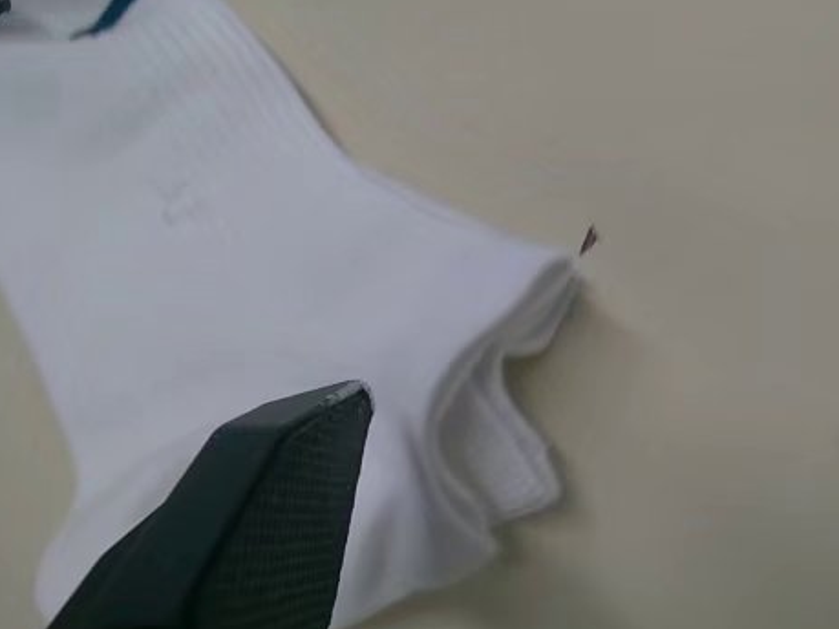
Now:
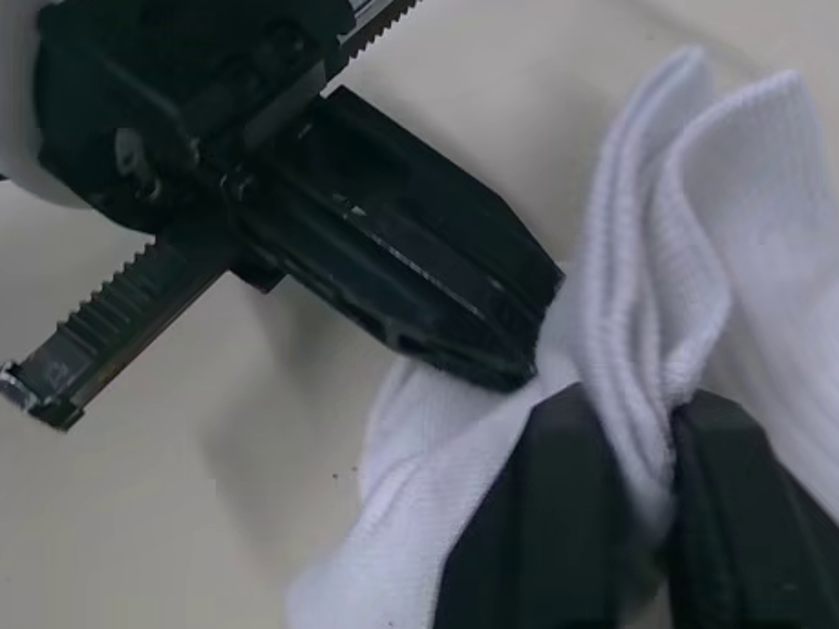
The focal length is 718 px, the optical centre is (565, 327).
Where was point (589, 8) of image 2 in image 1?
out of view
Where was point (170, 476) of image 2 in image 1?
out of view
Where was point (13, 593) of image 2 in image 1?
out of view
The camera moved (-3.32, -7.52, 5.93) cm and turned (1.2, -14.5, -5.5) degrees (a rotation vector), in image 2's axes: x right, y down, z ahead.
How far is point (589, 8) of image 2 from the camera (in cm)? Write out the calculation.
Match in image 1: out of view, so can't triangulate
Depth by eye: about 20.7 cm
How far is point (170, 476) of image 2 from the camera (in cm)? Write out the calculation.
Match in image 1: out of view, so can't triangulate
Depth by eye: about 16.4 cm
